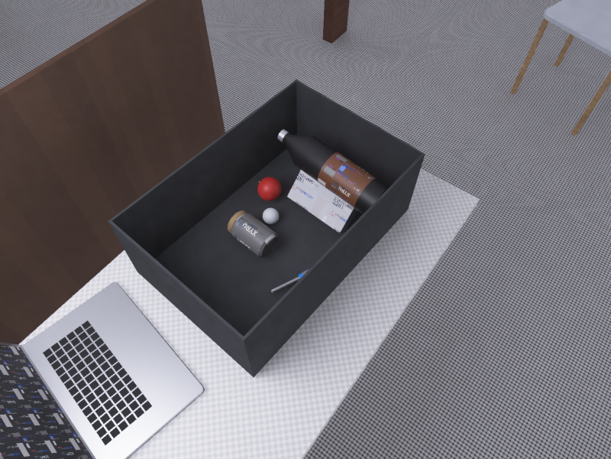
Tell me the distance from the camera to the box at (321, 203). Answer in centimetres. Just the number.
126
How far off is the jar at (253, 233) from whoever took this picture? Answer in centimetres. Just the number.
118
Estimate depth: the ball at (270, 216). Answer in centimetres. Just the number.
125
